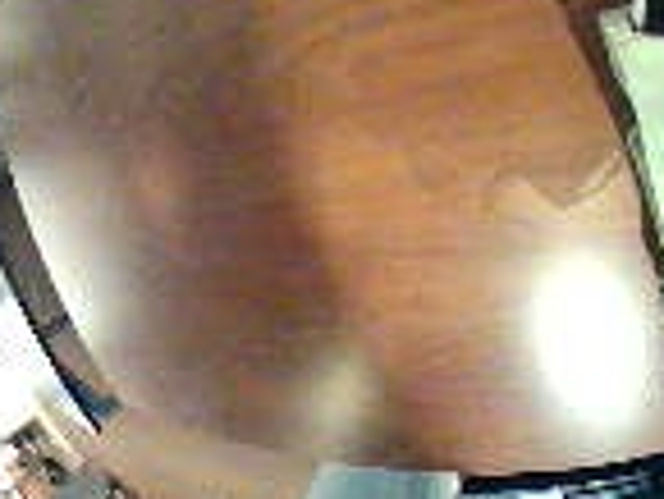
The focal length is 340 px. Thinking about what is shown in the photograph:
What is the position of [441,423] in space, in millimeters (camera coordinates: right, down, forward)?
(84, 135, 245)

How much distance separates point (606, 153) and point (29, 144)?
503 millimetres

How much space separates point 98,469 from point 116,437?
8.368 feet

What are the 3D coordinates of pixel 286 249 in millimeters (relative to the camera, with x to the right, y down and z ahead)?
(-30, 0, 223)

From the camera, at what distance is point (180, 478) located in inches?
95.79

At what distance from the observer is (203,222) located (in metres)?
0.238

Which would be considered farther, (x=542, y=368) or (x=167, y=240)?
(x=167, y=240)

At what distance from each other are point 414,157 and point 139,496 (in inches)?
210.60

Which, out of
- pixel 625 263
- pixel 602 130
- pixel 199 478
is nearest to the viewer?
pixel 602 130

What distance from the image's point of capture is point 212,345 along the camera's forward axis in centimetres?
29.7

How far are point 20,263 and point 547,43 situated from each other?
2886mm

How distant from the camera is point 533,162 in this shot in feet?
0.495

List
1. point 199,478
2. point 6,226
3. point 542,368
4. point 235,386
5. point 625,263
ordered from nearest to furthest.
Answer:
point 625,263
point 542,368
point 235,386
point 6,226
point 199,478

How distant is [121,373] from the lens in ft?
1.332

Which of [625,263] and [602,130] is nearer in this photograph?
[602,130]

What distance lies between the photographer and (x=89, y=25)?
0.201 meters

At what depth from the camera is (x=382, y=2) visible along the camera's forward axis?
0.463 ft

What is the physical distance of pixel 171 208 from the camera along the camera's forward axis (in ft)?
0.801

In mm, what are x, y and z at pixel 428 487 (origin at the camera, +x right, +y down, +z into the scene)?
(291, 729, 914)

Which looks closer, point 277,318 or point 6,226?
point 277,318

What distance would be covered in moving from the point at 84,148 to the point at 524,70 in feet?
1.105

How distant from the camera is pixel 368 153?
0.177m

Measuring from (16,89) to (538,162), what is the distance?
49.0cm
